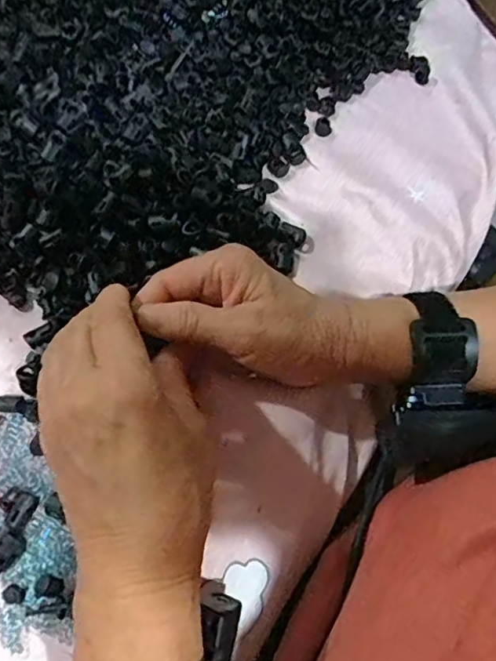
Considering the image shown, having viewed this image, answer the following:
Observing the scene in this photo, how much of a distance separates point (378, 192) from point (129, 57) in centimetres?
21.7

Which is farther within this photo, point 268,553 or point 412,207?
point 412,207

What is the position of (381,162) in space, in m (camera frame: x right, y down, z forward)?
(0.101, -0.127, 0.412)

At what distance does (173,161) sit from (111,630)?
283 millimetres

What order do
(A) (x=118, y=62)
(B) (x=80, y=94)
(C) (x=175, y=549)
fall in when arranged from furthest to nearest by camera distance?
(A) (x=118, y=62)
(B) (x=80, y=94)
(C) (x=175, y=549)

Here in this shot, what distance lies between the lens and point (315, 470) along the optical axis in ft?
1.117

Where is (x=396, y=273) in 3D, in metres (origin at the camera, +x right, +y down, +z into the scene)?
(0.103, -0.039, 0.375)

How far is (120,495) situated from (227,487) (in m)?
0.110

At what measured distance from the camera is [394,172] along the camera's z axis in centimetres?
40.9

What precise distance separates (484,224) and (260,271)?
216 mm

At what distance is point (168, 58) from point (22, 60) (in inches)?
4.22

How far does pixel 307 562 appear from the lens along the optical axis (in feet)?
1.120

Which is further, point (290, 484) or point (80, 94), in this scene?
point (80, 94)

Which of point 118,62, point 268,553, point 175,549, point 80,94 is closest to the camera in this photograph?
point 175,549

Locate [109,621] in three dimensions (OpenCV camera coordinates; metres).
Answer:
(-0.055, 0.116, 0.210)

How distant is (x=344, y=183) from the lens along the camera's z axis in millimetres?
401

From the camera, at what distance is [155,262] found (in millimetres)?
355

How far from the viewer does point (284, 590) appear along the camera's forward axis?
33.1 cm

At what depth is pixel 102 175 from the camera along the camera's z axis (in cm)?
34.5

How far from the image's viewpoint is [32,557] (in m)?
0.298

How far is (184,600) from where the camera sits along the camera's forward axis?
21.8cm

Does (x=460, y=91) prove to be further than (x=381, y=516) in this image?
Yes

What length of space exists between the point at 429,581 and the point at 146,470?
145 millimetres
